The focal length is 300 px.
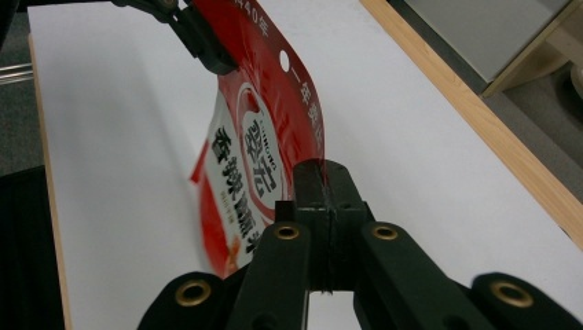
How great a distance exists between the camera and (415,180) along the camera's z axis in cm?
35.5

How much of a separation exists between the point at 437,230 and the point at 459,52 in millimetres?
1433

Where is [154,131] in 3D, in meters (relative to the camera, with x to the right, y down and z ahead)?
(-0.153, -0.037, 0.335)

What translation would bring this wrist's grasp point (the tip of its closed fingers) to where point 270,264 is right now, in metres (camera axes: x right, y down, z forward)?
(-0.013, 0.014, -0.052)

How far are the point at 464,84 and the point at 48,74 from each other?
0.596 meters

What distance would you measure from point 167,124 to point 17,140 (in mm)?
969

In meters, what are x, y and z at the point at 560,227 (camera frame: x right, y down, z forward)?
(0.341, 0.080, 0.375)

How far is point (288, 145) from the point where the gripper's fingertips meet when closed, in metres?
0.032

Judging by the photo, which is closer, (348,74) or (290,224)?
(290,224)

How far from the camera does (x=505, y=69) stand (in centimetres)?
129.4

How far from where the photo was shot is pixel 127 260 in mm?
263

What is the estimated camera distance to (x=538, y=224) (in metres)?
0.348

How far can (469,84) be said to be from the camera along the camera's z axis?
1433 mm

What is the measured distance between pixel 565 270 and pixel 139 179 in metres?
0.464

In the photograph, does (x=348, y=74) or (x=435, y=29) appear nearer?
(x=348, y=74)

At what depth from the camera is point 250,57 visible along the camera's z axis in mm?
154

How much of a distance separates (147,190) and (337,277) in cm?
26.9

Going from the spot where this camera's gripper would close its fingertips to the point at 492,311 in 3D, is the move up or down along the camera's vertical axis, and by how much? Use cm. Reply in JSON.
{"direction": "down", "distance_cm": 1.9}

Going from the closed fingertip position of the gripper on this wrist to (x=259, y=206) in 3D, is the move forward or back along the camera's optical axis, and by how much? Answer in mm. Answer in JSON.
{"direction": "forward", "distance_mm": 67}

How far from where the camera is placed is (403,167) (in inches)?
14.27

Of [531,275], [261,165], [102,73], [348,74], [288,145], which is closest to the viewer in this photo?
[288,145]

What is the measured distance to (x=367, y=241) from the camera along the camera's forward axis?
6.8cm

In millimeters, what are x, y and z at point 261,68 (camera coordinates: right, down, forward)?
(-14, -47, 145)

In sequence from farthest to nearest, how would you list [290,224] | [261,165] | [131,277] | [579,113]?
1. [579,113]
2. [131,277]
3. [261,165]
4. [290,224]

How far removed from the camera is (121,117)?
33.8 cm

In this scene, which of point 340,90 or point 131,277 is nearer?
point 131,277

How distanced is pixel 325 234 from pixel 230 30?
130mm
